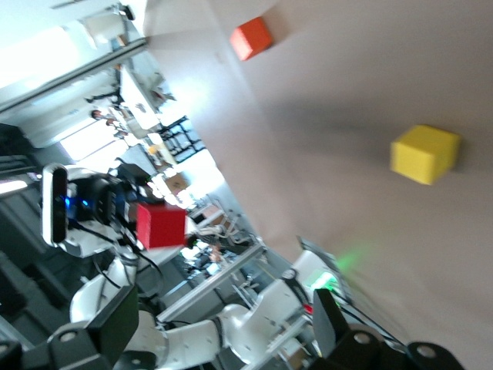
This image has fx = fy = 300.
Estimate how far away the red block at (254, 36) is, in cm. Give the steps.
Physical size ≈ 7.2 cm
Edge pixels: (233, 48), (267, 29)
Size in the image = √((267 - 233)² + (48 - 29)²) = 39 px
Distance from the camera = focal length · physical size / size in the image = 300 · 7.2 / 39 = 55.4 cm
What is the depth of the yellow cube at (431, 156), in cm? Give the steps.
Physical size ≈ 8.3 cm
Edge pixels: (391, 144), (455, 163)
Size in the image = √((455 - 391)² + (163 - 144)²) = 67 px
Distance from the camera = focal length · physical size / size in the image = 300 · 8.3 / 67 = 37.2 cm
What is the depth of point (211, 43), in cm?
76.3
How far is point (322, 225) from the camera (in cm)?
81.9
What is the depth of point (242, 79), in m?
0.731
